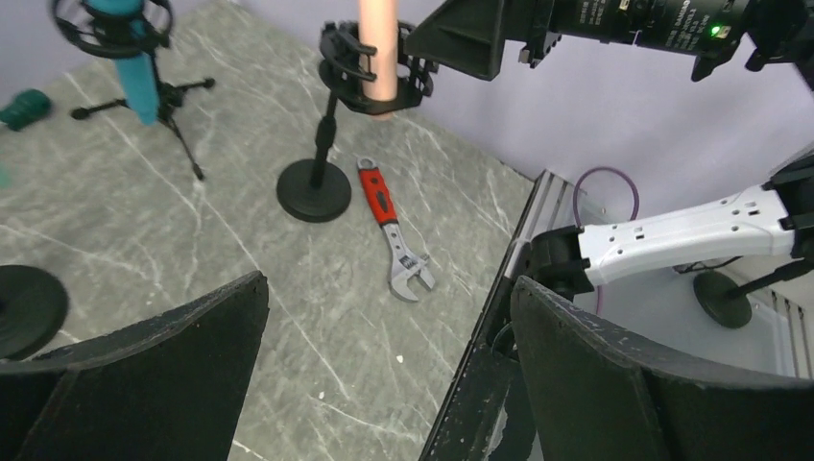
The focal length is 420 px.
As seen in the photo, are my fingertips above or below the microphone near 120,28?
The fingertips appear below the microphone near 120,28 in the photo.
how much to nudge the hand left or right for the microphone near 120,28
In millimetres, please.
Best guess: 258 mm to the left.
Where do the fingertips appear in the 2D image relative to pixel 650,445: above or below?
In the 2D image, the fingertips are above pixel 650,445.
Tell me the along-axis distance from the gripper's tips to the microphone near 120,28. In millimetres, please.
Roughly 299 mm ahead of the tips.
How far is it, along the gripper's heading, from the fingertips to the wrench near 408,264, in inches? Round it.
It's 10 in.
